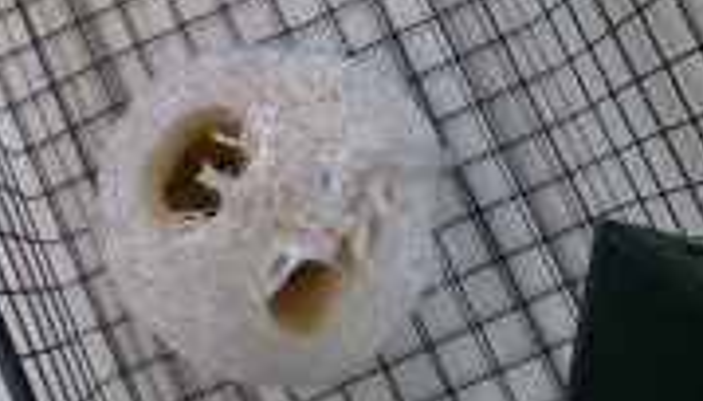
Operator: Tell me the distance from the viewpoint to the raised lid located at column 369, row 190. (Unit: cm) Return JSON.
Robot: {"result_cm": null}
Operator: Locate the loofah with one point. Return JSON.
Robot: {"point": [261, 241]}
Operator: Is distance camera to point column 194, row 167 smaller than 40 centimetres? Return JSON.
Robot: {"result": true}
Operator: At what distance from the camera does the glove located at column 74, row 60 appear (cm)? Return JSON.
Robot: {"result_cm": null}
Operator: Now find how far point column 382, row 292 is from point column 618, row 316. (Unit: cm) Return JSON.
Robot: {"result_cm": 6}
